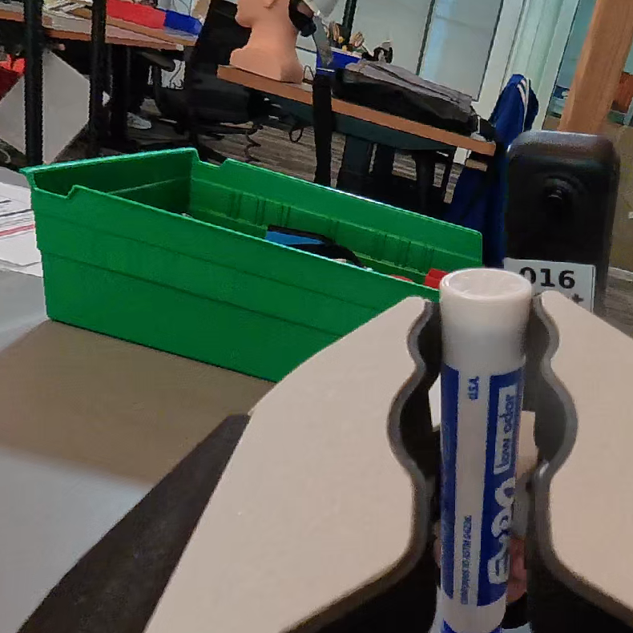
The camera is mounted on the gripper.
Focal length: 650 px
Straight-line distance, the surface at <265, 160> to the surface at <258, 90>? About 3.128 m.
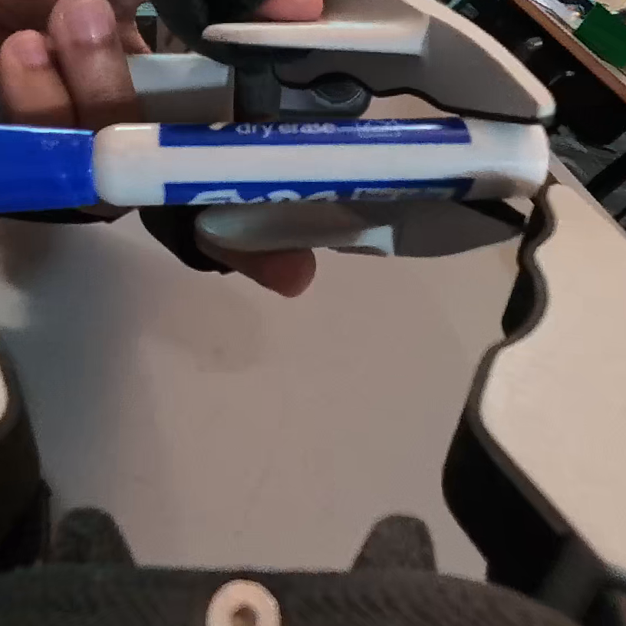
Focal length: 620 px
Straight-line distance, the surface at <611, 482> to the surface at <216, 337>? About 0.206 m.
